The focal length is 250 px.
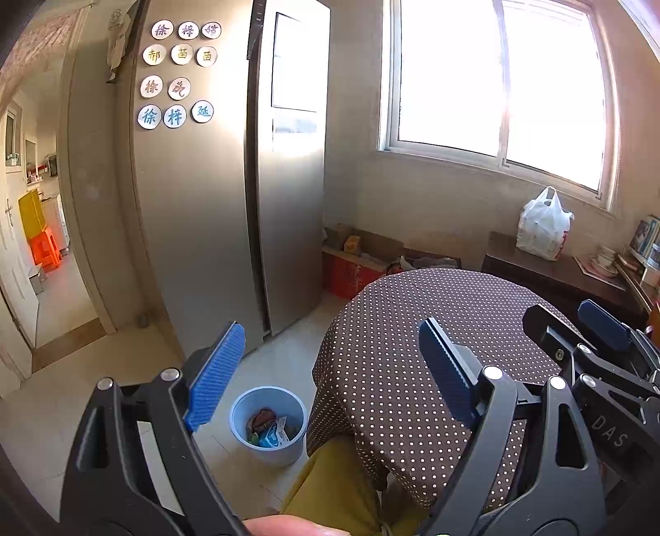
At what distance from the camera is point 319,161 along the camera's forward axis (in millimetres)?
1268

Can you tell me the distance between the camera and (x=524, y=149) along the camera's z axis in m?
1.039

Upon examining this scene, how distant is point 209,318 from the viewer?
99.0 cm

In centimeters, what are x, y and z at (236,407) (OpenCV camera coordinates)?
(-32.7, 51.8, 71.6)

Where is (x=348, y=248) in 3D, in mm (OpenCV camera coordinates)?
(111, -52, 1677)

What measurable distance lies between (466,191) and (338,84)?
3.668ft

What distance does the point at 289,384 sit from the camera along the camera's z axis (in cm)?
112.2

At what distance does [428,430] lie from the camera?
0.830ft

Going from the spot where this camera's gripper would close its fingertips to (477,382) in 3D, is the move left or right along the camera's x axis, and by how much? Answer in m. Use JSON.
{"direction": "right", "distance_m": 0.047}

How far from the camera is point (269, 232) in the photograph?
1.136m

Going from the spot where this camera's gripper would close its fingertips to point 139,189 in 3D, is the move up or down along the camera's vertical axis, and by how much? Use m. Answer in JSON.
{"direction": "up", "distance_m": 0.251}

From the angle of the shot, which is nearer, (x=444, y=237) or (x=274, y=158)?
(x=274, y=158)

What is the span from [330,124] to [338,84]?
31.3 centimetres

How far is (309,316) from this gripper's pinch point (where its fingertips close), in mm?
1518

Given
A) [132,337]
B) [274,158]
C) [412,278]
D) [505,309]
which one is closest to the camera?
[505,309]

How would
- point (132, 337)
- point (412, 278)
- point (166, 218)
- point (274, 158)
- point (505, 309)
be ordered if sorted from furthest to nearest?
point (132, 337), point (274, 158), point (166, 218), point (412, 278), point (505, 309)

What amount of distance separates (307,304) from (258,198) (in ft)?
2.571

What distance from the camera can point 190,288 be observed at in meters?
0.885

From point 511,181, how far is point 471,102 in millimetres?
528

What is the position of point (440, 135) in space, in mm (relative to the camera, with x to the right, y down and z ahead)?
(673, -752, 1348)

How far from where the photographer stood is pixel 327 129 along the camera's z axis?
166.5cm

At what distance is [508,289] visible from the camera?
548 millimetres

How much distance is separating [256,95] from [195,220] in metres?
0.545

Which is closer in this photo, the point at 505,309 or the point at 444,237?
the point at 505,309

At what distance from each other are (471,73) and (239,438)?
2.041 meters

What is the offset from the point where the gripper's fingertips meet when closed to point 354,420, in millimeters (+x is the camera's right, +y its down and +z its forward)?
(29, 175, 145)
